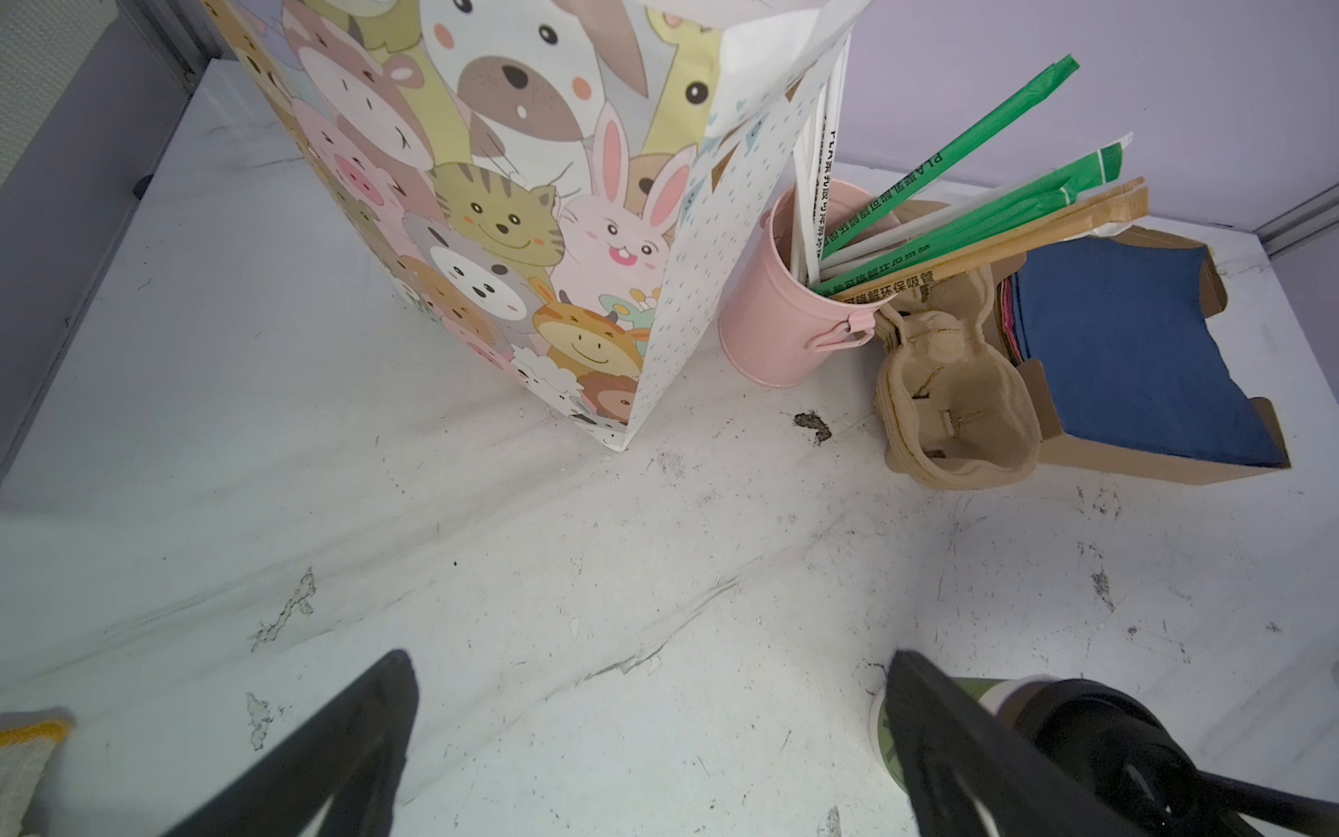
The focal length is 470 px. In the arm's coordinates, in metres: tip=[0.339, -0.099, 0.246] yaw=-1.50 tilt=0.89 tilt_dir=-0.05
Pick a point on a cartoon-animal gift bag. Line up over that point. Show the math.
Cartoon-animal gift bag: pixel (546, 152)
Where the gripper would land: (597, 651)
Offset right in the image ≈ -0.032 m
Offset up in the image ≈ 0.132 m
Image right, in the arm's axes = (cos(yaw), sin(yaw)) = (cos(-1.50), sin(-1.50)) = (0.071, -0.997)
Image up, in the arm's axes = (-sin(yaw), cos(yaw)) = (0.997, 0.071)
Move = offset right × image right + offset up × image up = -0.032 × (0.071, -0.997) + 0.132 × (0.997, 0.071) = (0.129, 0.041) m
Target = tip + move = (0.339, -0.099) + (0.129, 0.041) = (0.468, -0.058) m
Distance to move = √(0.129² + 0.041²) = 0.135 m
Lined up before moving (within 0.02 m)? 0.135 ≥ 0.02, so no
